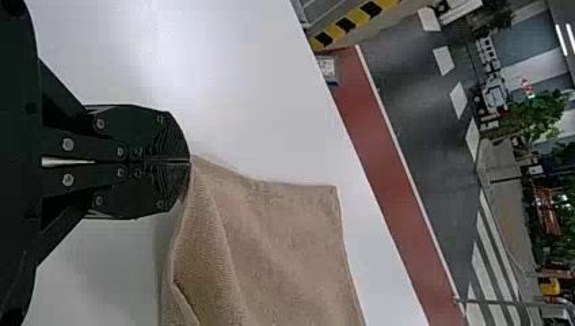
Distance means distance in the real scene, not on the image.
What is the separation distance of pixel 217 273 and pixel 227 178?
9.7cm

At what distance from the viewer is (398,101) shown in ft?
10.995

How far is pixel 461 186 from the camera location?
4.554 m

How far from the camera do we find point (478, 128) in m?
7.431

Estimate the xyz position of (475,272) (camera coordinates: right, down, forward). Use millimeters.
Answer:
(2524, 1487, 3913)

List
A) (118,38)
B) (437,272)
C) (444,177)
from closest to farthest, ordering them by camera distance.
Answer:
(118,38)
(437,272)
(444,177)

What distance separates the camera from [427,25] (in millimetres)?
6002

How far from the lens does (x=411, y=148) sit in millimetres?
3291

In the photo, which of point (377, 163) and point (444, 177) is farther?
point (444, 177)

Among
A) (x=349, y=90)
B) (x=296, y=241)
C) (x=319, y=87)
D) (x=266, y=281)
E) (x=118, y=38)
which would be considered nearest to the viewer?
(x=118, y=38)

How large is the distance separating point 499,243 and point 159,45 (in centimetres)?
689.0

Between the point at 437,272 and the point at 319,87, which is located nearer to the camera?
the point at 319,87

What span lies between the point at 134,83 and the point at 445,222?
3.912 m

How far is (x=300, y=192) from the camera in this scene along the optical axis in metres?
0.395

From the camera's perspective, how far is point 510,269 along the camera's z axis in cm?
560.1

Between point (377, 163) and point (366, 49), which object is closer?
point (377, 163)

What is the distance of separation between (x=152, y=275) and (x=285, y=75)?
322 mm

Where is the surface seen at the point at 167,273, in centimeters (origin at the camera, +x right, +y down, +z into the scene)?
(-10.0, 9.3, 24.4)

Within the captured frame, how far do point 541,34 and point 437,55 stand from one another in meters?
8.086

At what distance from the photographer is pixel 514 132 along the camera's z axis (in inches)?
281.79

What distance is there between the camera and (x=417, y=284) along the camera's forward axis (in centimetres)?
249.6

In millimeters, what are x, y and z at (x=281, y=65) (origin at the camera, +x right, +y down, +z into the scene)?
(-9, -144, 443)

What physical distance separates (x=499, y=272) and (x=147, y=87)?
625.1 cm
